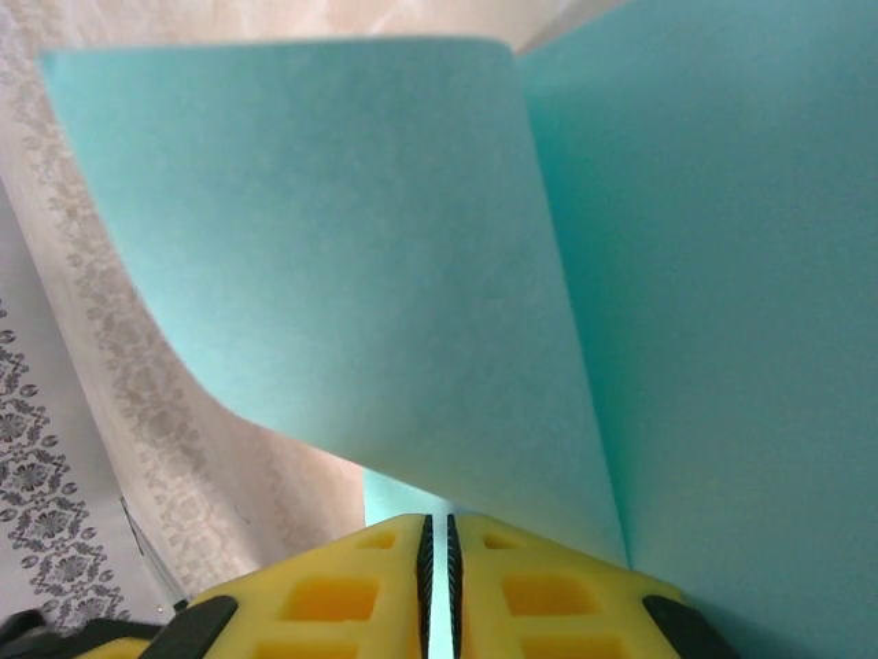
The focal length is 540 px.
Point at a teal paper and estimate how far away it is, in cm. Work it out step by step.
Location: (324, 209)
Edges: (170, 344), (558, 257)
Size in pixels = sqrt((558 - 170)**2 + (344 - 257)**2) = 398 px
True size ~ 4.5 cm
Depth = focal length * true size / size in pixels = 540 * 4.5 / 398 = 6.1 cm
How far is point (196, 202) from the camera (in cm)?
5.6
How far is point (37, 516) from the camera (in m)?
0.571
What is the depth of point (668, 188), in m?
0.051
